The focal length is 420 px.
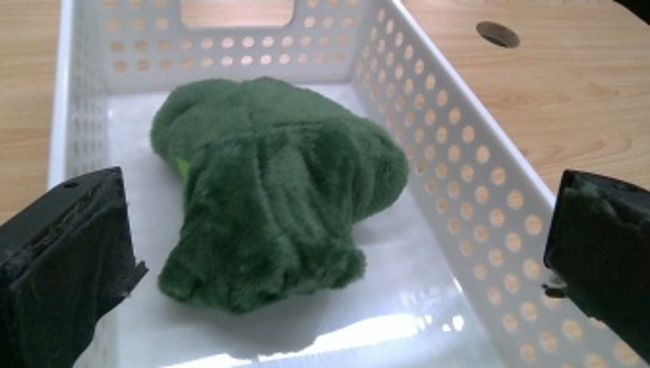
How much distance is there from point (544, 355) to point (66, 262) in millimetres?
217

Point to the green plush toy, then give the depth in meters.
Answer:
[271, 184], 0.186 meters

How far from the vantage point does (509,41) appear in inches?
18.44

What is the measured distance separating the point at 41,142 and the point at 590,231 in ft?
0.95

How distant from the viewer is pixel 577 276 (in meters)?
0.09

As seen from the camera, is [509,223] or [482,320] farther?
[482,320]

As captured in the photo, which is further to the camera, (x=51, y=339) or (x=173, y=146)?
(x=173, y=146)

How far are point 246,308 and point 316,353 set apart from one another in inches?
2.06

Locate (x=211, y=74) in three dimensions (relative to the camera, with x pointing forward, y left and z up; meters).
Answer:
(0.307, 0.085, 0.082)

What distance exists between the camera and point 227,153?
0.19 m

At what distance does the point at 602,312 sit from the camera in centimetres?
8.4

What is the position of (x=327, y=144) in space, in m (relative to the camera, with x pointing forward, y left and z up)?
(0.207, -0.001, 0.020)

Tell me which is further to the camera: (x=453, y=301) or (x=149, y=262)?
(x=453, y=301)

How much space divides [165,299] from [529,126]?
32.5 cm

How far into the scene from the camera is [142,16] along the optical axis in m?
0.26

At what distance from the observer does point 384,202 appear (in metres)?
0.24

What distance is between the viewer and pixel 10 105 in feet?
0.87

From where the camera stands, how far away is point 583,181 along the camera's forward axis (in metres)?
0.09
